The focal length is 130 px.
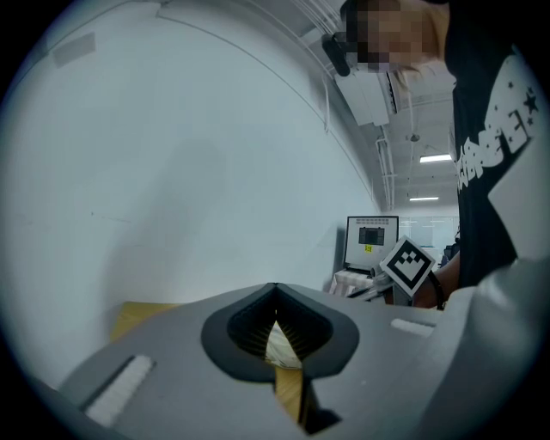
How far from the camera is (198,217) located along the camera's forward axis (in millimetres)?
395

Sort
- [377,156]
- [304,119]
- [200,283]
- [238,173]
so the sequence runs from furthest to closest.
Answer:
[377,156] → [304,119] → [238,173] → [200,283]

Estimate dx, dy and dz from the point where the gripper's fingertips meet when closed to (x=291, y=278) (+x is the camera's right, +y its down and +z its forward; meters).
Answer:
(0.086, 0.279, 0.582)

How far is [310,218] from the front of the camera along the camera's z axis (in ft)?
2.686

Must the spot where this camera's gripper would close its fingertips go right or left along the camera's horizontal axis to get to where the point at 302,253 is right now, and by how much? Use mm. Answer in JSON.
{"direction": "right", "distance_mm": 160}

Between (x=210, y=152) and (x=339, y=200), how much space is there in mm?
1136

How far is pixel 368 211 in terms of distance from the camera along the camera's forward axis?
2291mm

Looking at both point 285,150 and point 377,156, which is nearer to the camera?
point 285,150

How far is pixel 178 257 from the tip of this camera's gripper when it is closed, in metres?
0.399

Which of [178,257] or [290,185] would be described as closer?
[178,257]

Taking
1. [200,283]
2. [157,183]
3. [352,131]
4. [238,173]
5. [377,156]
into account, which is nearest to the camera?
[157,183]

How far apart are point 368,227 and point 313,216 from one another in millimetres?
495

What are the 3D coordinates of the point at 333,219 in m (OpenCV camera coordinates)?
(0.509, 0.003, 1.067)

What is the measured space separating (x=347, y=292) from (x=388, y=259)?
0.945 meters

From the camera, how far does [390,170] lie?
2.363 metres

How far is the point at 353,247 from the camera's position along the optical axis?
3.136 ft

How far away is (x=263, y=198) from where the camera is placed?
22.53 inches

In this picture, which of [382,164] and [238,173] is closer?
[238,173]

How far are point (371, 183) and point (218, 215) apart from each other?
146.67 inches

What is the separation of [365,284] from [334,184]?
85.8cm

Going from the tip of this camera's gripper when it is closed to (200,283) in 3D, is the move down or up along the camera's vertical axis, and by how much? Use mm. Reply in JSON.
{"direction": "down", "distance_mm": 169}

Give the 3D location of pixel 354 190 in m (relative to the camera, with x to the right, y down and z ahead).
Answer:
(1.080, -0.395, 1.588)

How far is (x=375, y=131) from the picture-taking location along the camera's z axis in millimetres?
1836

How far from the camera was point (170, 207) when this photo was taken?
33.6 centimetres

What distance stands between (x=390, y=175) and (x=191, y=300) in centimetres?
401.9

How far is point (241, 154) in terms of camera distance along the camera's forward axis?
1.640ft

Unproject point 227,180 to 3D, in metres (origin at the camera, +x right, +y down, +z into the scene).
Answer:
(-0.180, -0.145, 0.462)
